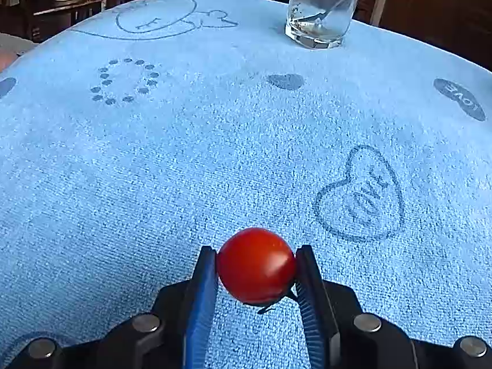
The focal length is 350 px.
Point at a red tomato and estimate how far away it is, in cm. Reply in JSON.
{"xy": [254, 262], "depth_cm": 10.9}
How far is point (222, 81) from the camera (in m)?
0.27
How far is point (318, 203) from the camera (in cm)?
19.6
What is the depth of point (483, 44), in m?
1.48
